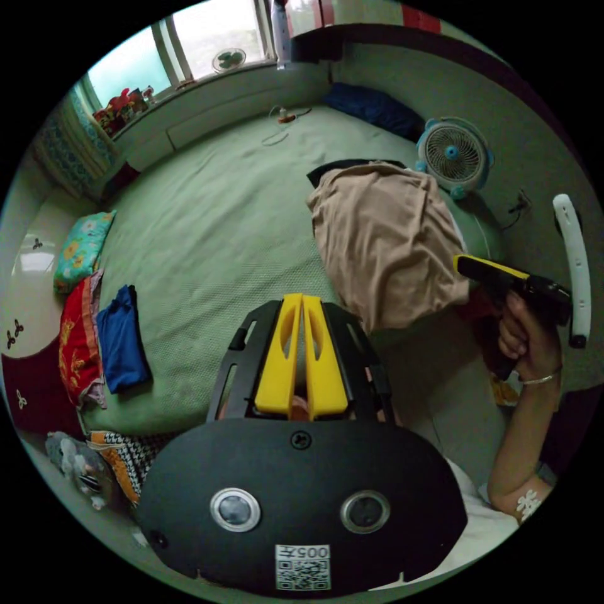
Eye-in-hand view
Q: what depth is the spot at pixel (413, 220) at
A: 301 millimetres.
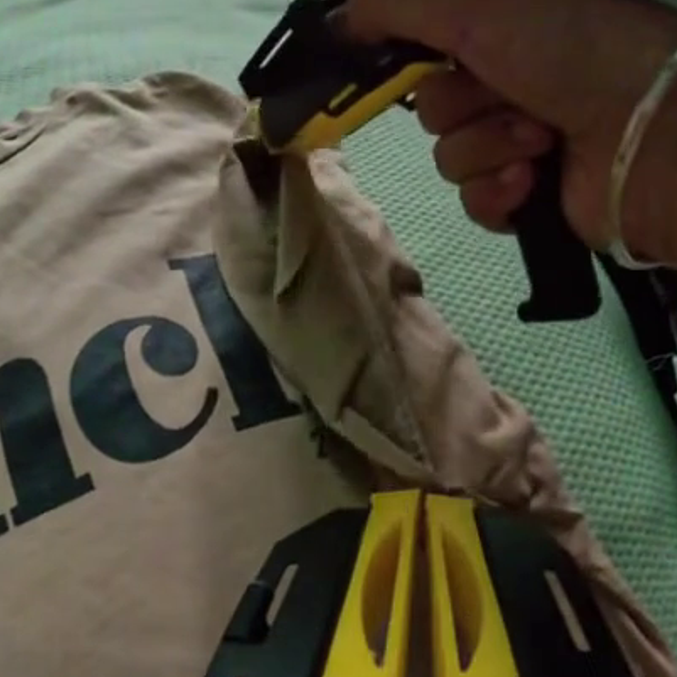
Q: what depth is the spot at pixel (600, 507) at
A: 232 millimetres.
